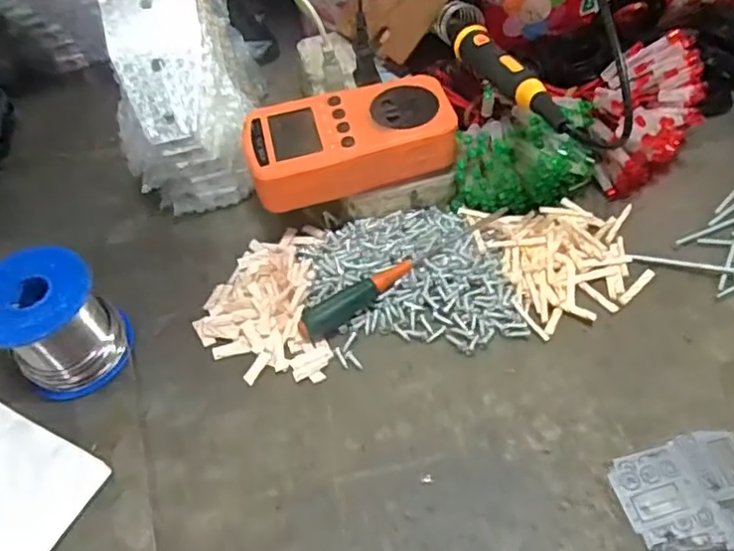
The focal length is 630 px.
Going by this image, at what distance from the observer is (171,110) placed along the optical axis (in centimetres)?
38.8

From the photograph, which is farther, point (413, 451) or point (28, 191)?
point (28, 191)

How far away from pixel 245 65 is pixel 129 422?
290 millimetres

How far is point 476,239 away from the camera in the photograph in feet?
1.272

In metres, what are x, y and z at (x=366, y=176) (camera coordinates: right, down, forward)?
(-0.001, -0.059, 0.376)

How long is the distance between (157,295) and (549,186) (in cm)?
26.0

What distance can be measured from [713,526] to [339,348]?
0.667 feet

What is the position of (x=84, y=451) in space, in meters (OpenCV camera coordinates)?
(-0.150, 0.094, 0.338)

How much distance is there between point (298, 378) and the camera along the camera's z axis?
351 millimetres

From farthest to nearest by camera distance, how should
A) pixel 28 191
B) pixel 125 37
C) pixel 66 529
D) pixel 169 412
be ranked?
pixel 28 191 > pixel 125 37 > pixel 169 412 > pixel 66 529

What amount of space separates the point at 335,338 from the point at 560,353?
12.8 centimetres

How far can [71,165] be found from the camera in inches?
19.72

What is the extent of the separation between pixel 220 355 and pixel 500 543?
18.2 cm

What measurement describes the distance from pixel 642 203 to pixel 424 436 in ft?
0.699

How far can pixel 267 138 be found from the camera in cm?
38.0

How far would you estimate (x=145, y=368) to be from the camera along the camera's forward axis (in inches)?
14.39

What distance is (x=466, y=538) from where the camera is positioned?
0.965ft

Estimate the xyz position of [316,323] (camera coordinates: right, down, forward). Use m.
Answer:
(-0.029, 0.028, 0.360)

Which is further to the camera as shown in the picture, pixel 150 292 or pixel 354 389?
pixel 150 292

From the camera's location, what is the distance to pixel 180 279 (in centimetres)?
40.4

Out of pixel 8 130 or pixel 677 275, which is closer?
pixel 677 275

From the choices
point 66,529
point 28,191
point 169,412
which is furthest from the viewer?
point 28,191

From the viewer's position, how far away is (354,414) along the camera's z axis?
0.338 meters
